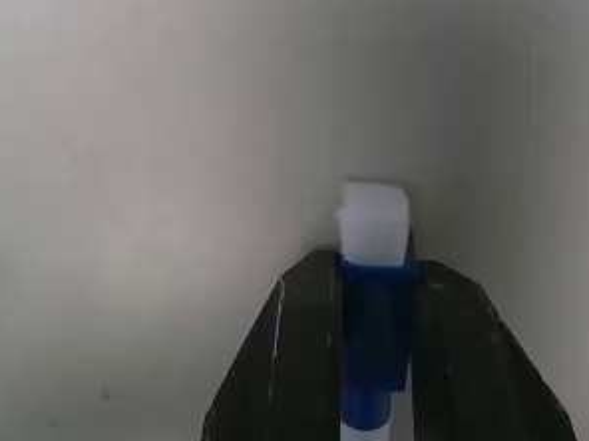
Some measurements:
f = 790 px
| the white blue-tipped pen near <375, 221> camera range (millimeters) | 117 |
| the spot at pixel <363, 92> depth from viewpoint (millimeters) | 111 |
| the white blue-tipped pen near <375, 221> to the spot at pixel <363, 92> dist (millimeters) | 19 |
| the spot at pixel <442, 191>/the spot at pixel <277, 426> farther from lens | spot at pixel <442, 191> |
